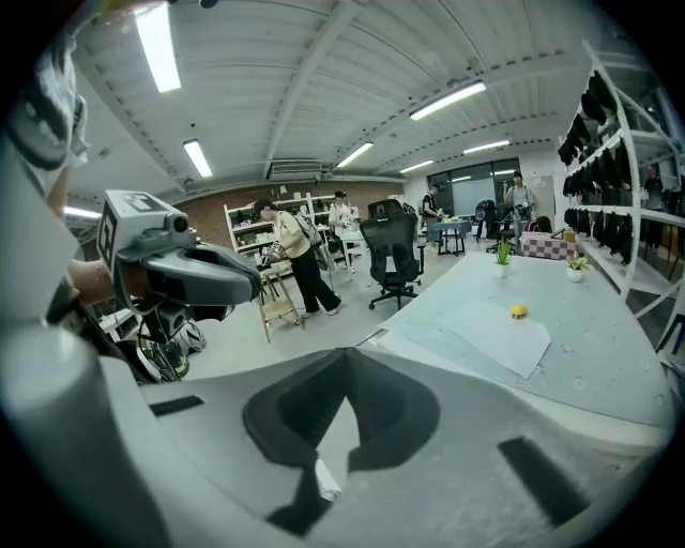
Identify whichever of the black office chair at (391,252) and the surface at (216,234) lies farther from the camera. The surface at (216,234).
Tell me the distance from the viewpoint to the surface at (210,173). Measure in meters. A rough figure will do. About 2.4 m.
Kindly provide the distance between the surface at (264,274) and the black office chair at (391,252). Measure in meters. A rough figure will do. About 1.2 m.
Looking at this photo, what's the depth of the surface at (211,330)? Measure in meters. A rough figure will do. About 1.9 m.
